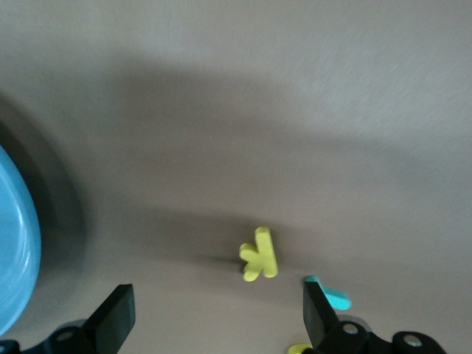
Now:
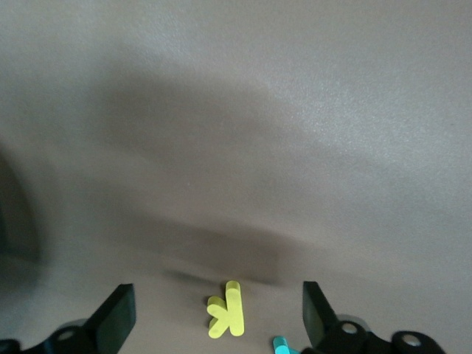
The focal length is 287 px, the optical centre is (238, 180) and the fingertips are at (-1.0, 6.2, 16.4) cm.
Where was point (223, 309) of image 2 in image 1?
[255, 253]
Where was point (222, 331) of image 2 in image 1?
[256, 274]
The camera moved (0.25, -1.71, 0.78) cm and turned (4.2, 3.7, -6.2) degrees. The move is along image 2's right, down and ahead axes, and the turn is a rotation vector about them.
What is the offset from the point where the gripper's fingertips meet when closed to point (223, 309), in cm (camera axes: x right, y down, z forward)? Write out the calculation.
In image 1: (255, 253)
Lens distortion: small
Corrected for the turn = (255, 253) rotated by (-4.2, -3.7, 6.2) degrees = (227, 276)
Disparity in y = 276 - 309 = -33 px
Pixels from centre = 276 - 180 = 96 px
Depth = (focal length * move down - pixels from centre * move ahead) / disparity = (287 * (-1.71) - 96 * 0.78) / (-33) = (-490.77 - 74.88) / (-33) = -565.65 / (-33) = 17.1 cm
Right of the camera = (x - centre x) * depth / focal length = (223 - 238) * 17.1 / 287 = -0.9 cm
Down from the camera = (y - centre y) * depth / focal length = (309 - 180) * 17.1 / 287 = 7.7 cm
From the fingertips = (right, down, depth) - fingertips = (-0.9, 7.7, 17.1) - (-1.0, 6.2, 16.4) = (0.1, 1.5, 0.7) cm
If I closed now, would that point be between the fingertips? maybe
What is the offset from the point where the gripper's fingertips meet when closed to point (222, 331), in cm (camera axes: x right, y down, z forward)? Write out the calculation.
In image 1: (256, 274)
Lens distortion: small
Corrected for the turn = (256, 274) rotated by (-4.2, -3.7, 6.2) degrees = (226, 298)
Disparity in y = 298 - 331 = -33 px
Pixels from centre = 298 - 180 = 118 px
Depth = (focal length * move down - pixels from centre * move ahead) / disparity = (287 * (-1.71) - 118 * 0.78) / (-33) = (-490.77 - 92.04) / (-33) = -582.81 / (-33) = 17.7 cm
Right of the camera = (x - centre x) * depth / focal length = (222 - 238) * 17.7 / 287 = -1.0 cm
Down from the camera = (y - centre y) * depth / focal length = (331 - 180) * 17.7 / 287 = 9.3 cm
From the fingertips = (right, down, depth) - fingertips = (-1.0, 9.3, 17.7) - (-1.0, 6.2, 16.4) = (0.0, 3.1, 1.3) cm
If I closed now, would that point be between the fingertips? no
